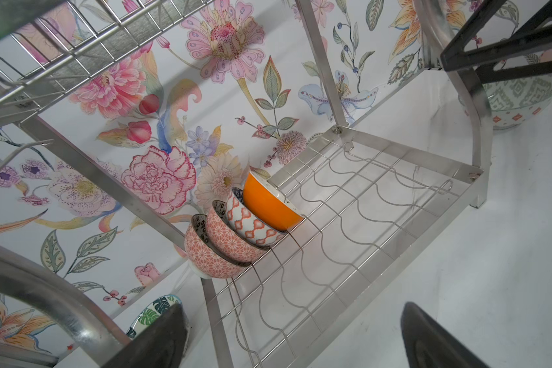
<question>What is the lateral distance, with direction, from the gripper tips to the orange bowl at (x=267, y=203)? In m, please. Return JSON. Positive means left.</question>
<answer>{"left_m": 0.036}</answer>
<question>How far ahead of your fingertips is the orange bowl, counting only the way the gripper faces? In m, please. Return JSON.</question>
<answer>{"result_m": 0.201}</answer>
